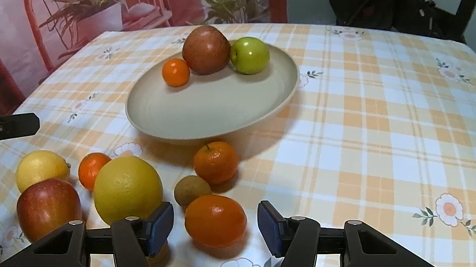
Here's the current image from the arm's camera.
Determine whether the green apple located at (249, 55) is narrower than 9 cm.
Yes.
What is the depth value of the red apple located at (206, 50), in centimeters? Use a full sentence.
The red apple located at (206, 50) is at a depth of 29.3 cm.
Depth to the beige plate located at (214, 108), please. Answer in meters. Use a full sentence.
The beige plate located at (214, 108) has a depth from the camera of 0.277 m.
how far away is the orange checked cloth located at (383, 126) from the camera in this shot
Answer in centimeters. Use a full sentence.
The distance between the lens and the orange checked cloth located at (383, 126) is 21.3 cm.
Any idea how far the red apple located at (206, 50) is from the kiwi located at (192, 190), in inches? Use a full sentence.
A string stretched from the red apple located at (206, 50) to the kiwi located at (192, 190) would measure 7.1 in.
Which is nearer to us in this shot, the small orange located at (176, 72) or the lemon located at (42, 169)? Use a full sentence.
From the camera's viewpoint, the closer of the small orange located at (176, 72) and the lemon located at (42, 169) is the lemon.
